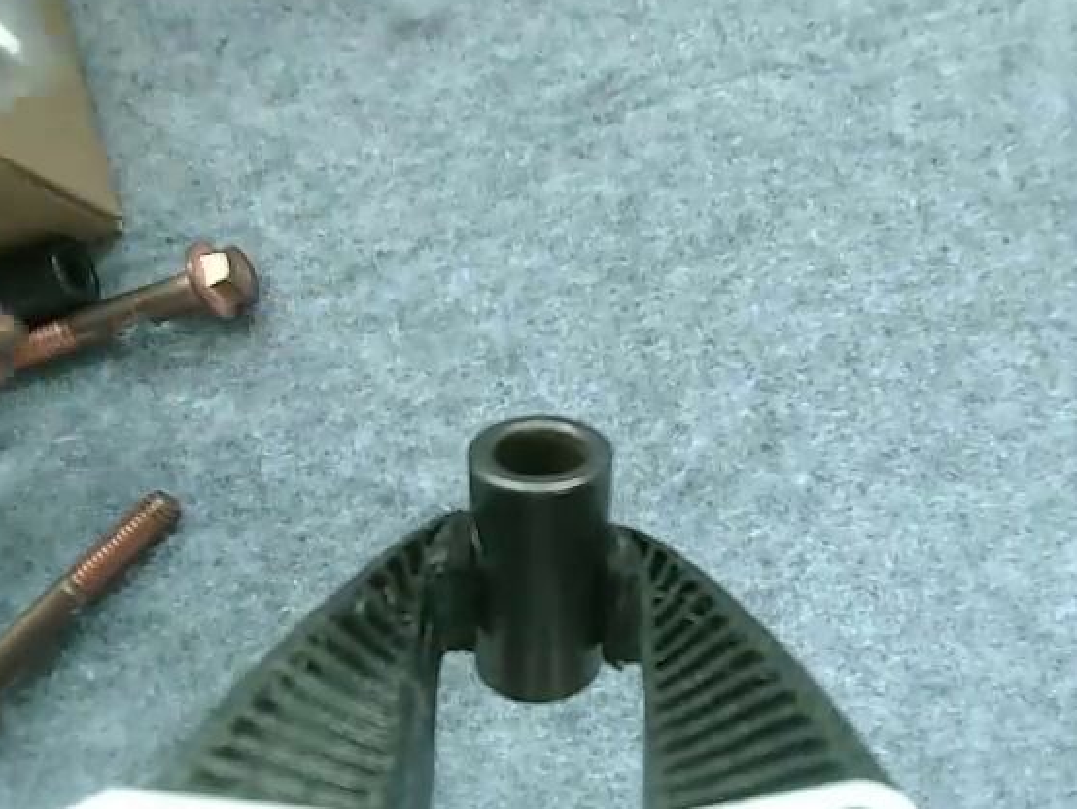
**Question:** In the real world, how long is the held sleeve at [541, 592]? (in cm) Just the number.
**Answer:** 3.8

**Question:** Need depth of the held sleeve at [541, 592] from the camera. (in cm) Just the number.
**Answer:** 10.9

**Question:** Hey, how wide's the held sleeve at [541, 592]? (in cm) Just the number.
**Answer:** 1.8

